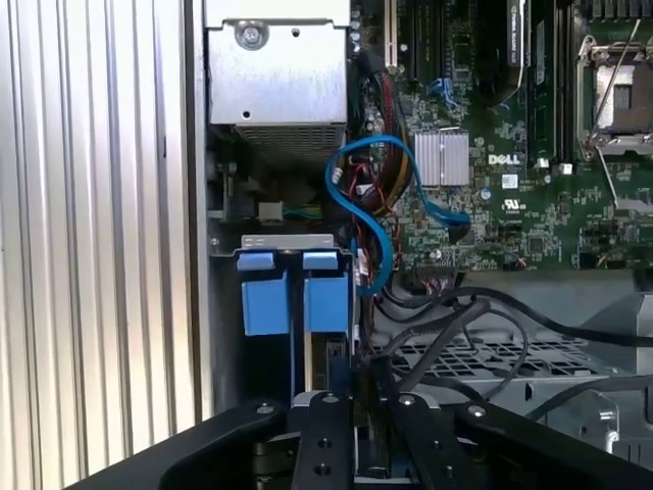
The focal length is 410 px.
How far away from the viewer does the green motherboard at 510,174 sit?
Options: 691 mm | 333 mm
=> 333 mm
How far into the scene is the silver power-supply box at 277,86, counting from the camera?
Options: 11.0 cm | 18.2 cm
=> 18.2 cm
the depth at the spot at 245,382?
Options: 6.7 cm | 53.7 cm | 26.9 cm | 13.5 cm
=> 26.9 cm
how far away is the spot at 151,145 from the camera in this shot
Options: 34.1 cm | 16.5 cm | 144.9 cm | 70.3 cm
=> 34.1 cm
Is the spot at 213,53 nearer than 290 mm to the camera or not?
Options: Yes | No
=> Yes
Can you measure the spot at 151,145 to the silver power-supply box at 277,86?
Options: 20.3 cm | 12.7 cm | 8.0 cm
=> 20.3 cm
